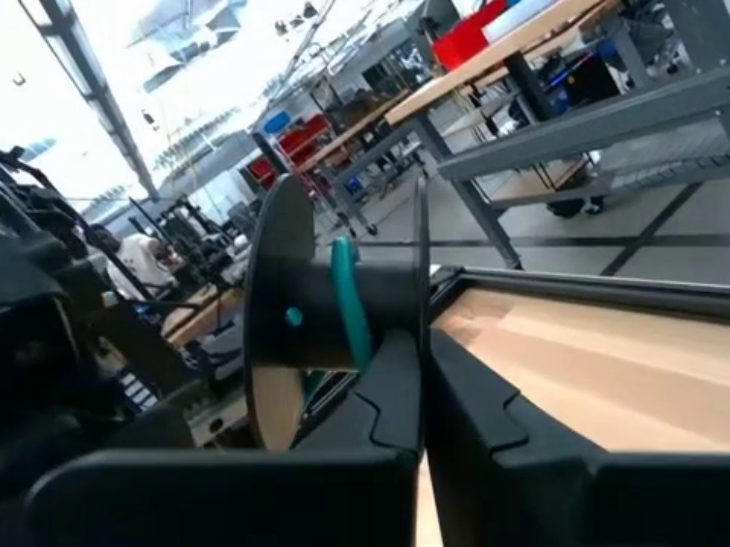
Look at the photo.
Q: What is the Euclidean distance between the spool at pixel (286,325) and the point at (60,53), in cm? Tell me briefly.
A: Approximately 460.5 centimeters.
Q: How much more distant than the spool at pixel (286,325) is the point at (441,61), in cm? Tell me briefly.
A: by 146.7 centimeters
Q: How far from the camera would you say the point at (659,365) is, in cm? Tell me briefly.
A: It's about 37.2 centimeters away.
